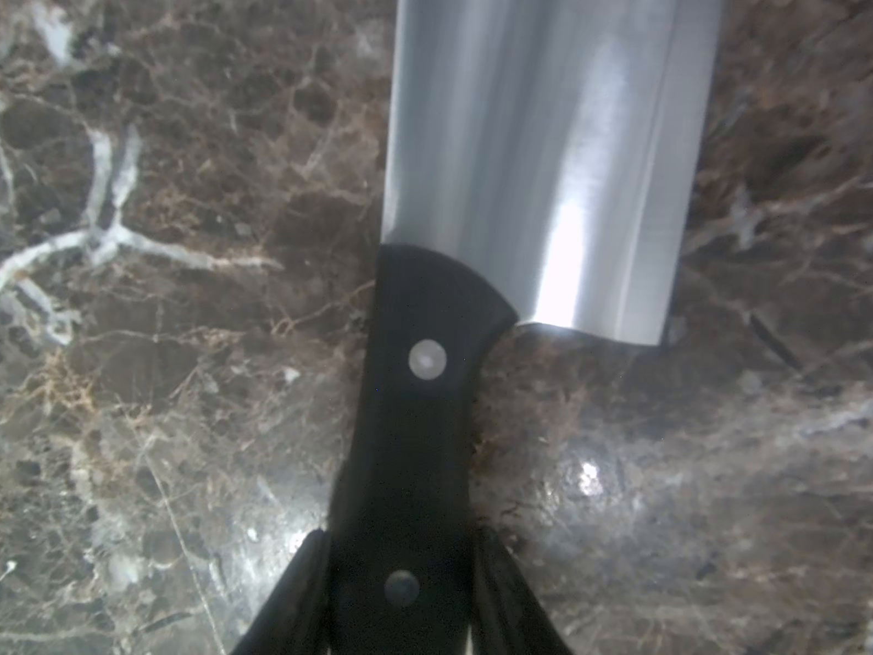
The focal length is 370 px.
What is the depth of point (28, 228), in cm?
9.2
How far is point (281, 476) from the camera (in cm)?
9.7
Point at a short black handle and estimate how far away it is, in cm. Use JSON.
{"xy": [399, 518], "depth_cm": 7.8}
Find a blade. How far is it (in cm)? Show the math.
Location: (549, 99)
Opposite edges: (389, 147), (694, 170)
Span in pixels = sqrt((694 - 389)**2 + (170 - 147)**2) = 306 px
Actual span ~ 6.7 cm
Depth = focal length * actual span / span in pixels = 370 * 6.7 / 306 = 8.1 cm
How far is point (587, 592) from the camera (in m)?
0.095
